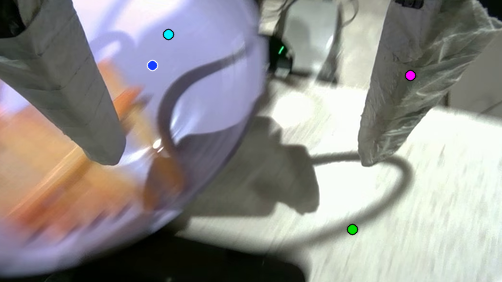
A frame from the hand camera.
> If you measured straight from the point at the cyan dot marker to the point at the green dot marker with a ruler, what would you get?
15.0 cm
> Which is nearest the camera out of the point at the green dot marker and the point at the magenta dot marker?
the point at the magenta dot marker
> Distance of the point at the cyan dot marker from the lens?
18.0 cm
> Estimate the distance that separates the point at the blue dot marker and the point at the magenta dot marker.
14.3 cm
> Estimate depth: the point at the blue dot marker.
17.9 cm
